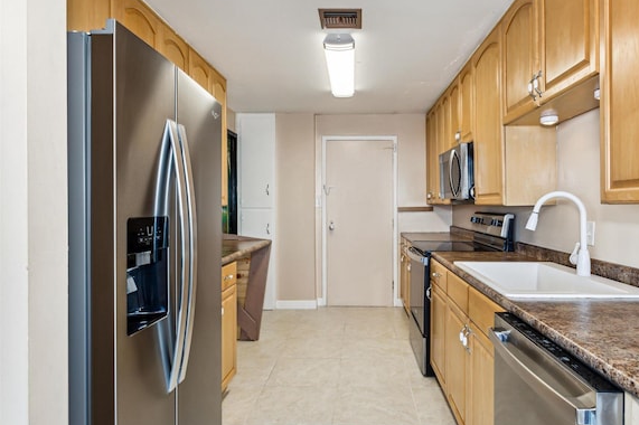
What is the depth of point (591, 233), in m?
1.950
